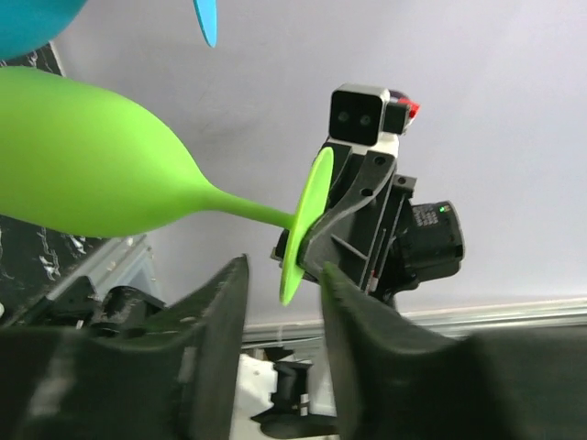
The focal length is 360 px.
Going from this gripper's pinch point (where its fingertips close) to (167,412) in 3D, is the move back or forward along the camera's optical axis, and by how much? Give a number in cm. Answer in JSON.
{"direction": "back", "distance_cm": 8.9}

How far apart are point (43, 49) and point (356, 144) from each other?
49.4cm

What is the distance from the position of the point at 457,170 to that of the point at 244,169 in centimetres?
36.6

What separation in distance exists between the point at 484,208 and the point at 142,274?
0.651 meters

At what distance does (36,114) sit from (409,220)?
0.903ft

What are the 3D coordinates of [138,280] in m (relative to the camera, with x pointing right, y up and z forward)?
(-0.285, -0.112, 0.686)

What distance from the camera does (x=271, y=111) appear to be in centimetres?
58.5

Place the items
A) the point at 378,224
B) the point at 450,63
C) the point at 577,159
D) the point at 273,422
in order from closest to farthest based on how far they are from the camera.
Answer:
the point at 378,224 → the point at 273,422 → the point at 450,63 → the point at 577,159

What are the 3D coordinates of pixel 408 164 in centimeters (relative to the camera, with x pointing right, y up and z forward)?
(20.7, 9.8, 61.1)

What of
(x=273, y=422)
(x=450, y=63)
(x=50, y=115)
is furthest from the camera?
(x=450, y=63)

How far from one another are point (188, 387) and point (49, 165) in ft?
0.461

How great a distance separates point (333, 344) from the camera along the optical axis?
10.5 centimetres

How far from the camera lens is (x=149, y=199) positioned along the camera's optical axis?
0.553ft

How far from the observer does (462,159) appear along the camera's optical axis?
0.599m

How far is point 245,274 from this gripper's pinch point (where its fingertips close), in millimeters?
16

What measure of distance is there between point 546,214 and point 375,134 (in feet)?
1.741

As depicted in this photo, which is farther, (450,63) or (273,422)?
(450,63)

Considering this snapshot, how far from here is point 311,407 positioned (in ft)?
1.616

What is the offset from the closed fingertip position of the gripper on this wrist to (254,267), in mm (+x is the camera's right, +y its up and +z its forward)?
(-63, -71, 577)

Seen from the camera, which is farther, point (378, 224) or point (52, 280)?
point (52, 280)

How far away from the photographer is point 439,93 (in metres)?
0.553

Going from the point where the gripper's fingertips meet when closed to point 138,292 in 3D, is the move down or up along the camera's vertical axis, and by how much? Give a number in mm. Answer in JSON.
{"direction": "down", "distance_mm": 69}

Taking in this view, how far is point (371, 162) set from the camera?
25.0cm

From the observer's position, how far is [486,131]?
0.575m

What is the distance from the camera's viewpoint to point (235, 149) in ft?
2.032

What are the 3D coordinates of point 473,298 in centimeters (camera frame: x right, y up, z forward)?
(37.9, -15.4, 72.3)

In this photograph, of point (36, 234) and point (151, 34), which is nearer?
point (36, 234)
